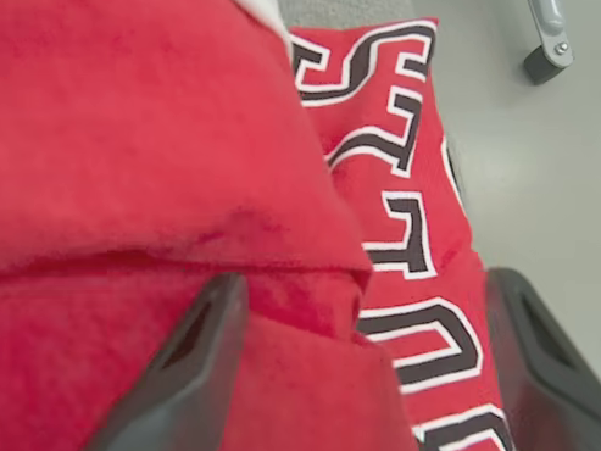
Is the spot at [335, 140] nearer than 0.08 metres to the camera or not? no
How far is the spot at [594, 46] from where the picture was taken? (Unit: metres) approx. 0.879 metres
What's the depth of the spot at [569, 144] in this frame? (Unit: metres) approx. 0.796 metres
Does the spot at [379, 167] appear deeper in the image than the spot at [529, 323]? yes
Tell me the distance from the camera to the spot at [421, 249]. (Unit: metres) approx. 0.183 metres
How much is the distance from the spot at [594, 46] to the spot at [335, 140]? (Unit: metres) approx. 0.850 metres
